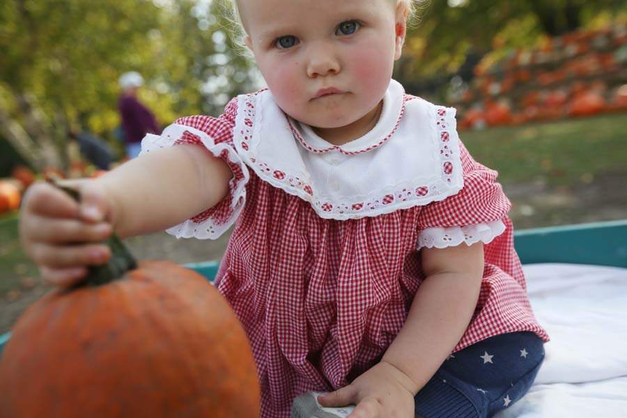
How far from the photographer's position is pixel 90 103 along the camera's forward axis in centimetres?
863

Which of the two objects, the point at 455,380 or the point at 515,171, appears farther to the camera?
the point at 515,171

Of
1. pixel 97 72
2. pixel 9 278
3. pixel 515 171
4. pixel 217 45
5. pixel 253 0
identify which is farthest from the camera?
pixel 217 45

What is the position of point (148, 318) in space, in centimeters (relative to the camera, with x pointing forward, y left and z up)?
(60, 19, -13)

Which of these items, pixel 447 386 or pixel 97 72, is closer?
pixel 447 386

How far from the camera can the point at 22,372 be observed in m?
0.58

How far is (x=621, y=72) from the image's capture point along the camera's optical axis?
7.96m

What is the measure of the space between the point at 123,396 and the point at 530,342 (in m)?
0.84

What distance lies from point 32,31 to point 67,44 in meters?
0.47

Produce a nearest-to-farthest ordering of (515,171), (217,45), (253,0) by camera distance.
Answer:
(253,0), (515,171), (217,45)

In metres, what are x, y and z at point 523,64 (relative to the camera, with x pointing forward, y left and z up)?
(9.20, -3.71, 2.55)

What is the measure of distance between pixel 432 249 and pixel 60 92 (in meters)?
8.22

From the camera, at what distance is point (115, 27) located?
8188 millimetres

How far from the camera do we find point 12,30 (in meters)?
7.38

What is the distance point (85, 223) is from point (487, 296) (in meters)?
0.81

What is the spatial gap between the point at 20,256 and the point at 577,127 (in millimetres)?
6308

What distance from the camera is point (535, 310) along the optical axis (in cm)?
151

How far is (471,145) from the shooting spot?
629 cm

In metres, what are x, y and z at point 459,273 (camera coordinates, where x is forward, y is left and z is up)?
(1.03, -0.29, -0.13)

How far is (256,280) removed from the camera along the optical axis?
3.52 feet

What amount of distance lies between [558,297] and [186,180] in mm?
1247

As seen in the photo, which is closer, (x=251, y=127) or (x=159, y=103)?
(x=251, y=127)

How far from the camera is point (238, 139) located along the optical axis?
0.96 meters
